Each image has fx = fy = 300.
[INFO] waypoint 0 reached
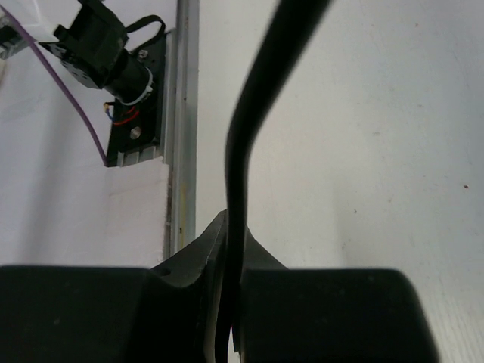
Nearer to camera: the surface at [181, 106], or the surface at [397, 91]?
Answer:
the surface at [397, 91]
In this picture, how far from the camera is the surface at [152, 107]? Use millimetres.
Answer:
about 422 millimetres
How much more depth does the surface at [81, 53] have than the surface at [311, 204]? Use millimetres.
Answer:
about 48 millimetres
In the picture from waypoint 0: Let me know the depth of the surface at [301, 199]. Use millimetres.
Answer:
about 289 millimetres
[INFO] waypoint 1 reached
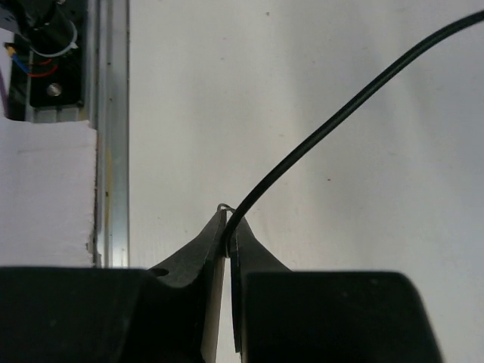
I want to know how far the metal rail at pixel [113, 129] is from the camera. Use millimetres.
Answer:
about 395 millimetres
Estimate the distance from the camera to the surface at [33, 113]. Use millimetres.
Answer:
about 397 millimetres
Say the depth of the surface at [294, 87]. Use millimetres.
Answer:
about 415 millimetres
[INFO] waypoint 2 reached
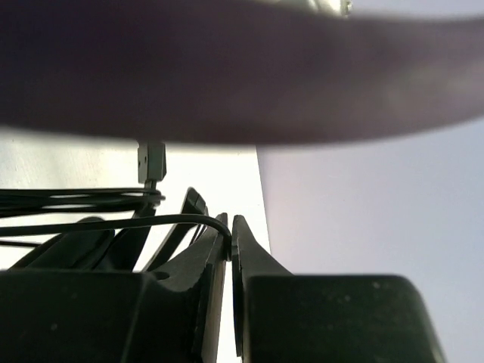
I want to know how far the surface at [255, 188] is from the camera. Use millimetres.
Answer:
about 664 millimetres
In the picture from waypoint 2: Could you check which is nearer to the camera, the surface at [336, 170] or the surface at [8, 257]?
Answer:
the surface at [8, 257]
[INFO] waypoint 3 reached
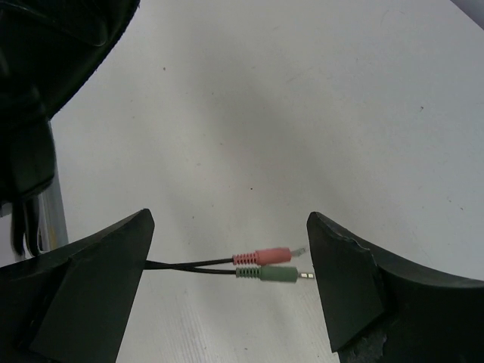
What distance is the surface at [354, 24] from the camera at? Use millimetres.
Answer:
about 494 millimetres
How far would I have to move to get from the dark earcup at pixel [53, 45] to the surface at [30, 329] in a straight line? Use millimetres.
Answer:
about 104 millimetres
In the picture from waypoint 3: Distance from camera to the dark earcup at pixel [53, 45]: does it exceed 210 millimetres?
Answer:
nope
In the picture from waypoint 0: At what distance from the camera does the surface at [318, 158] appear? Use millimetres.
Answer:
about 295 millimetres
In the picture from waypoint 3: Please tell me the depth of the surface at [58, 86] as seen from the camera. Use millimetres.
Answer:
about 130 millimetres
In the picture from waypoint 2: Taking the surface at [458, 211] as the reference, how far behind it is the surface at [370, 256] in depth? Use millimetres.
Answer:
about 107 millimetres
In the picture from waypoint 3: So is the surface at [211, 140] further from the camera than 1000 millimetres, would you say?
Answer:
nope
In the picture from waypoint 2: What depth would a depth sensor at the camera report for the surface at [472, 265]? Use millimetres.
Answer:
about 502 millimetres
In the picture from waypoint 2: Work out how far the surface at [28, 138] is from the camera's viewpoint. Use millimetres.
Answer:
about 306 millimetres
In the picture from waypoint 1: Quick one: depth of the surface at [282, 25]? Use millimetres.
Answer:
about 440 millimetres
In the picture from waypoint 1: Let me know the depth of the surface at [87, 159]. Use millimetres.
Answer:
about 382 millimetres
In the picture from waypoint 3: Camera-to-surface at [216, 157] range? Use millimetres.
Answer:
about 424 millimetres
